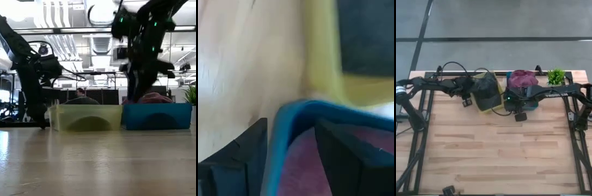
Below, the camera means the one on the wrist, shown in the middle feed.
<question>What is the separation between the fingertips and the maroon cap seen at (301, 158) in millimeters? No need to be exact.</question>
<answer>Distance is 47 mm.</answer>
